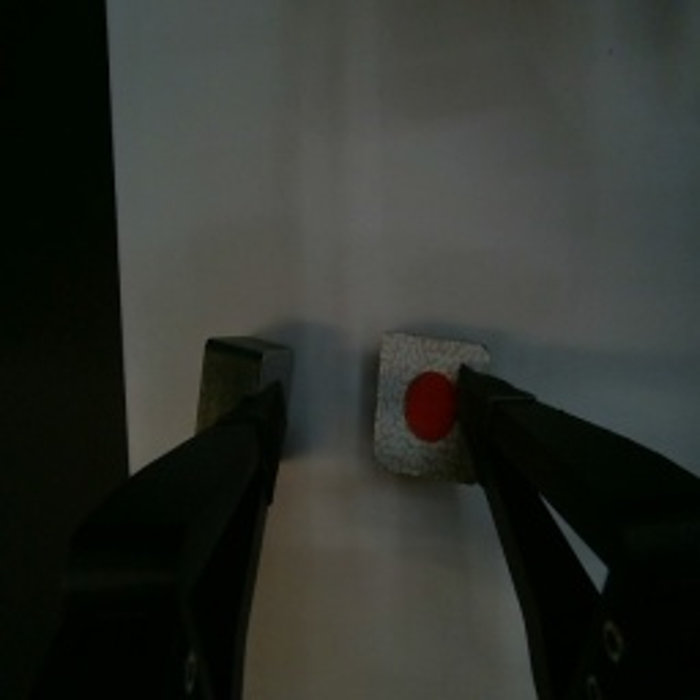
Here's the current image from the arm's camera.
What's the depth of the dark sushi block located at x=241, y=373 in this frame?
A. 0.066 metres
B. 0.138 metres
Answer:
B
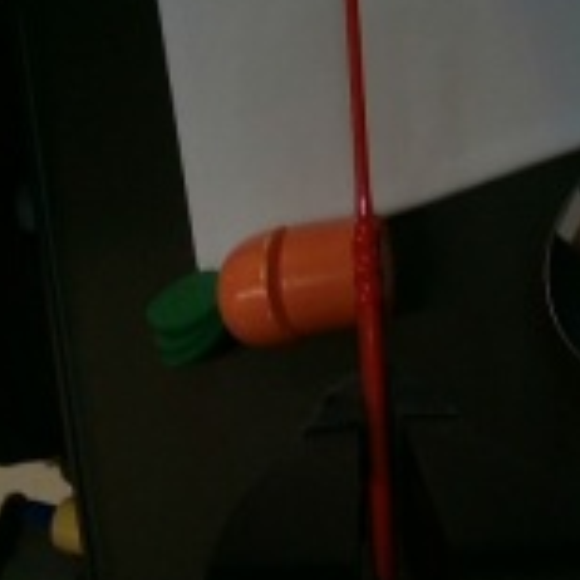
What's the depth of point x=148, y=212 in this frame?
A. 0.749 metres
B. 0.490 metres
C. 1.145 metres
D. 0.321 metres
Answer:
D
